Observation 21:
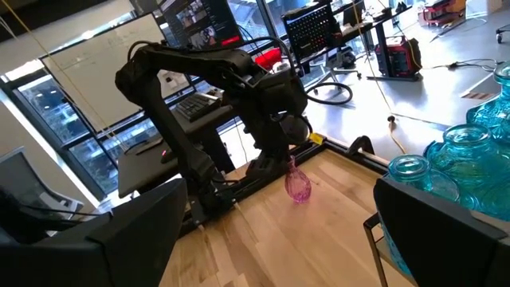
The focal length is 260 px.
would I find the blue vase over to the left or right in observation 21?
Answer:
Right.
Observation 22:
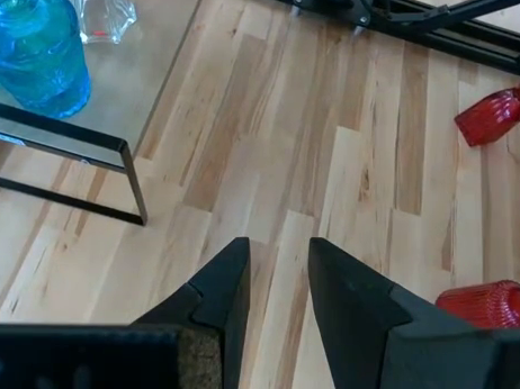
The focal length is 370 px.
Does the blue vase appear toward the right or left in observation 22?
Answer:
Left.
